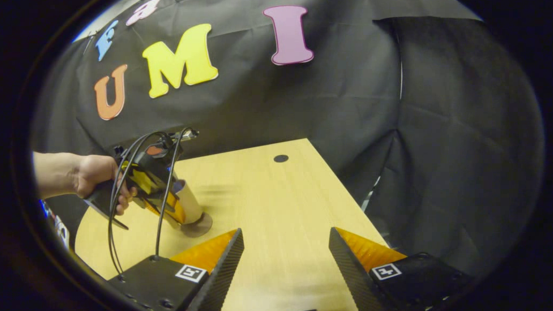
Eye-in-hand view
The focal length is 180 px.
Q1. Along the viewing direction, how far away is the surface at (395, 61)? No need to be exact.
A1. Roughly 53 cm

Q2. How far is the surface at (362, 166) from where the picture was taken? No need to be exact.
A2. Roughly 84 cm

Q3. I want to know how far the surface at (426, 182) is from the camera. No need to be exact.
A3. Roughly 53 cm

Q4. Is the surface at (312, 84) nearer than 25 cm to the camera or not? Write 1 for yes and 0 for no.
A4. 0

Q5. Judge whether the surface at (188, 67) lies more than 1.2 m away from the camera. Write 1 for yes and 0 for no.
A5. 0

